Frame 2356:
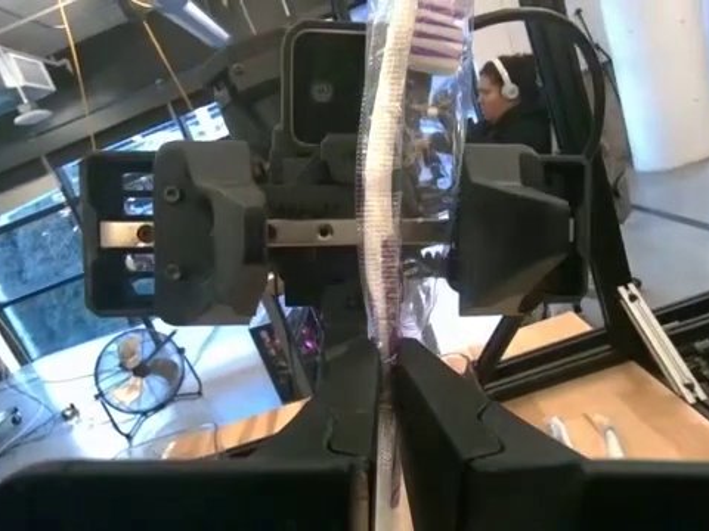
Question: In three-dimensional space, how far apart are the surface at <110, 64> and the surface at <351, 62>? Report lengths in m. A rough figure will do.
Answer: 4.7 m

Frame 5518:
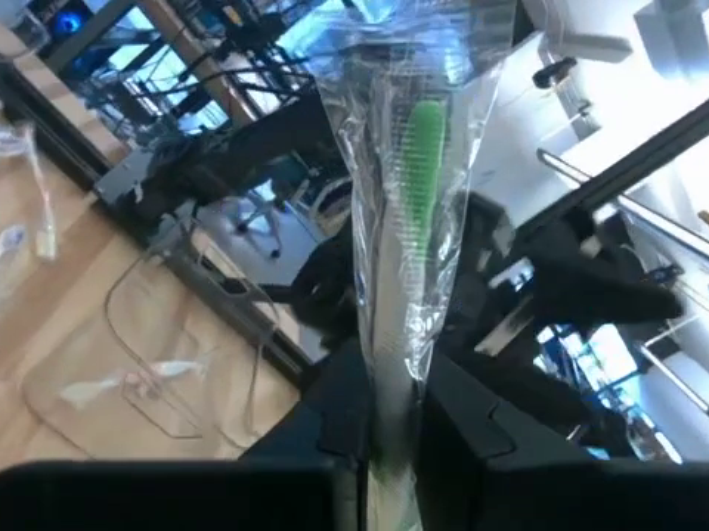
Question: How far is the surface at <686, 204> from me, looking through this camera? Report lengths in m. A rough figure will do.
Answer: 3.3 m

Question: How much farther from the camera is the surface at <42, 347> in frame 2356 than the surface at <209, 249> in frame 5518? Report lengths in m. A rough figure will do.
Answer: 3.9 m

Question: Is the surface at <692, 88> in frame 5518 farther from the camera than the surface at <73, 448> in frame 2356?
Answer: no

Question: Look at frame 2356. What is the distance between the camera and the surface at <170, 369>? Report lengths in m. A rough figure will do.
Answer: 3.3 m

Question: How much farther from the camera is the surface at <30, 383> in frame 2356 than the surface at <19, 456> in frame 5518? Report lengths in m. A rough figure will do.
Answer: 4.0 m

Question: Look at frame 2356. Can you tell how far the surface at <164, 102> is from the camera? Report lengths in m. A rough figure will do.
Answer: 4.2 m

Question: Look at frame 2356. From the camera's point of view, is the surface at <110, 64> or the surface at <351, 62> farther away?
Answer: the surface at <110, 64>

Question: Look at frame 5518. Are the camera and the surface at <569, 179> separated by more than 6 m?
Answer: no

